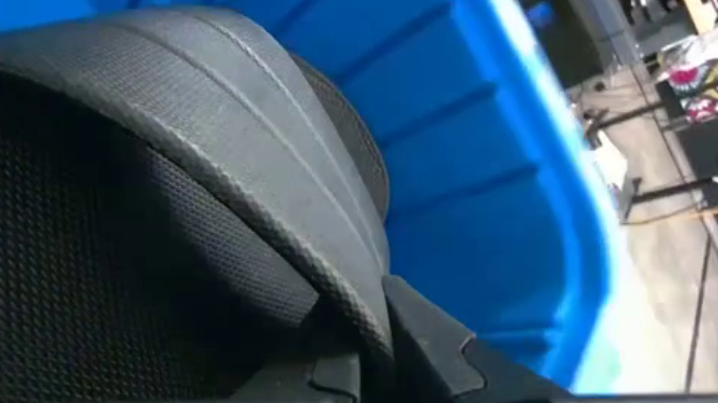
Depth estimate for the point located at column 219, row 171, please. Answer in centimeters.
about 6.7 cm

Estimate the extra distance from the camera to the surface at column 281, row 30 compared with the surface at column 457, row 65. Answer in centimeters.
about 2.8 cm

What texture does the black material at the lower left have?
A woven, mesh-like texture

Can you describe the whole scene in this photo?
A black and dark grey item with a textured surface fills the left side of the view, very close to the camera. Behind it is a bright blue plastic container with ridged walls. Beyond the container's rim, a pale floor and some blurry clutter can be seen.

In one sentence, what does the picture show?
It shows a close-up of a dark, textured item against a blue plastic container, with a pale floor and blurry clutter in the background.

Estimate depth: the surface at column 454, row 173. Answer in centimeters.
about 19.4 cm

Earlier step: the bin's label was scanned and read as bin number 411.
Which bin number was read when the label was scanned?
Bin number 411

